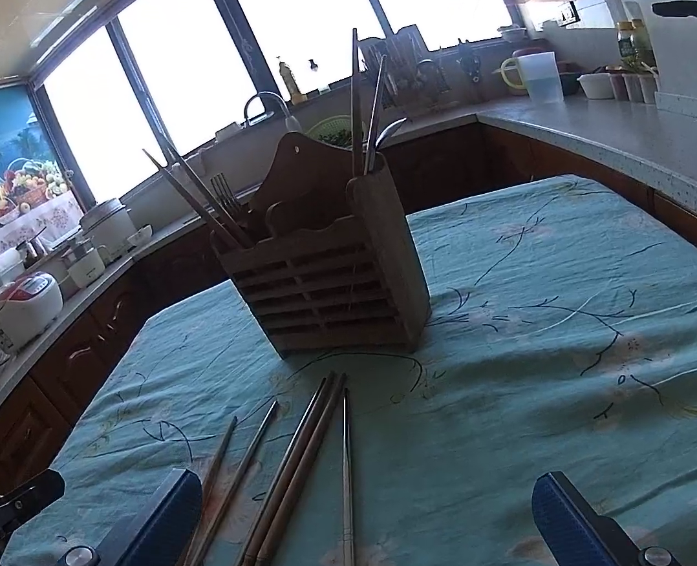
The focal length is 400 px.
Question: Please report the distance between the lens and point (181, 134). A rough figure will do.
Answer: Close to 181 centimeters.

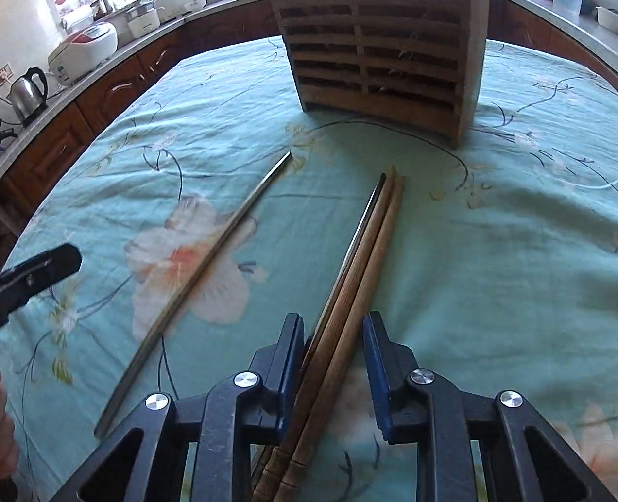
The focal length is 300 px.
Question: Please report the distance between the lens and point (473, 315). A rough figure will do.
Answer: Close to 11 centimeters.

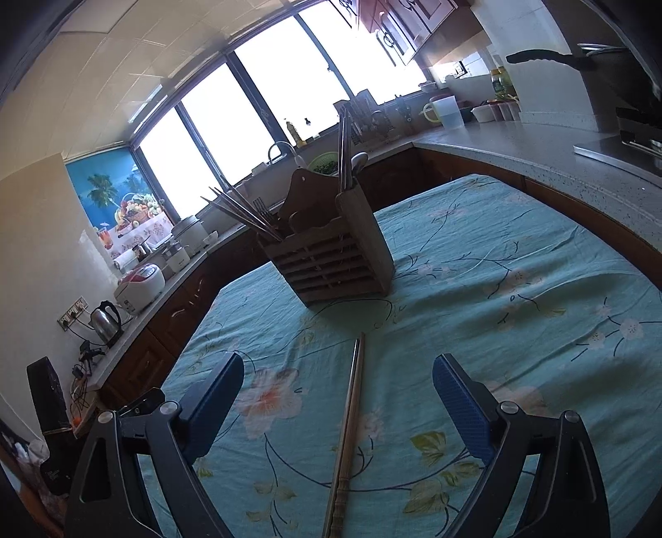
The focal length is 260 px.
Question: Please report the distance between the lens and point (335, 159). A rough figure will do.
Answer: Close to 136 centimeters.

